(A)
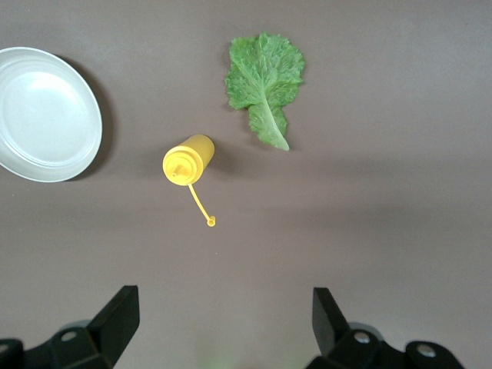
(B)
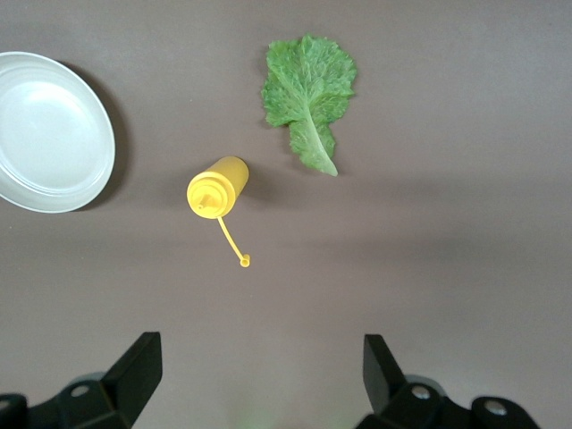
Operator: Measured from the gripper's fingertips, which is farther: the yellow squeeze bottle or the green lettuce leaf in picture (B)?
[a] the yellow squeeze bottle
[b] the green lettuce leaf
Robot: b
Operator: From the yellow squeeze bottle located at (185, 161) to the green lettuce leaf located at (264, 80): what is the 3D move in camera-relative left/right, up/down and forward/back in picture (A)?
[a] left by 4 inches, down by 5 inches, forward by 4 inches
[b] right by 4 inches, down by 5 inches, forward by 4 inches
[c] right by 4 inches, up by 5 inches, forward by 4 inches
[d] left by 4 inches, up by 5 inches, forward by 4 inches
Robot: c
